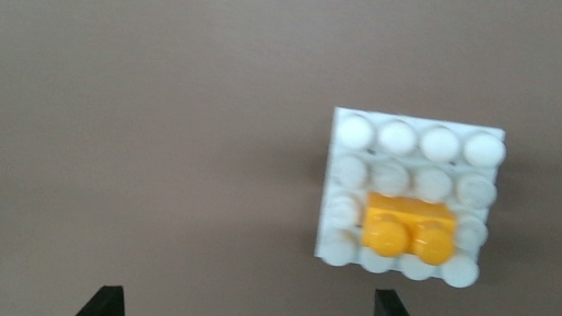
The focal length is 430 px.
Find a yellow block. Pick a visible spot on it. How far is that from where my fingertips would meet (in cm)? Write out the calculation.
Where the fingertips would meet: at (251, 297), depth ≈ 16.4 cm
Yellow block: at (411, 225), depth ≈ 29.8 cm
Ahead = object depth - fingertip depth = 29.8 - 16.4 = 13.4 cm
Right of the fingertips ≈ 10.5 cm
Down from the fingertips ≈ 0.0 cm
Straight-line distance = √(ahead² + right² + down²) = √(13.4² + 10.5² + 0.0²) = 17.0 cm
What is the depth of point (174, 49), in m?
0.351
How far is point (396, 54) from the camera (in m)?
0.325
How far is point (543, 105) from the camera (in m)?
0.315
